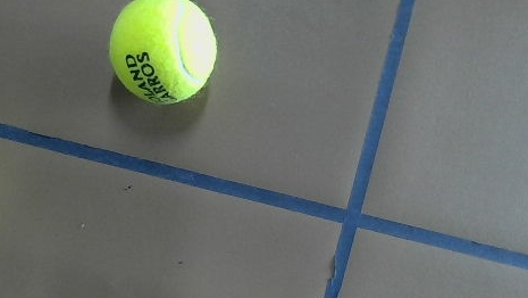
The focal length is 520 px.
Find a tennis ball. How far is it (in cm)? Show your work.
Location: (162, 51)
Opposite edges: (124, 8), (201, 86)
Size in the image = sqrt((201 - 124)^2 + (86 - 8)^2) = 110 px
True size: about 6.6 cm
Depth = focal length * true size / size in the image = 520 * 6.6 / 110 = 31.2 cm
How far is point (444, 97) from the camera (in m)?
0.370
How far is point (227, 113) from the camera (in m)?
0.373
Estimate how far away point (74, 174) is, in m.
0.375
